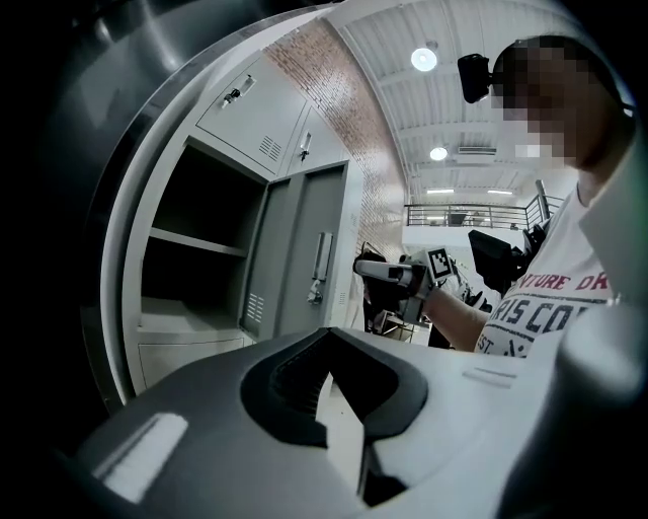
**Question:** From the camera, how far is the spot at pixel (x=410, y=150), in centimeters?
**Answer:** 452.7 cm.

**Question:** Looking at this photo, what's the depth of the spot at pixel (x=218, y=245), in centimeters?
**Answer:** 35.2 cm.

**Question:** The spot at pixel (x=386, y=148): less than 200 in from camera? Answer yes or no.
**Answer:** Yes.

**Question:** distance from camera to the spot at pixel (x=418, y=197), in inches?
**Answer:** 218.0 in.

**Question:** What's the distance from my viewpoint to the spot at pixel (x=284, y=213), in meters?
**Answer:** 0.350 m.

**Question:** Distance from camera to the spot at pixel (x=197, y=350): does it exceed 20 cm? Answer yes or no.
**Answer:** Yes.

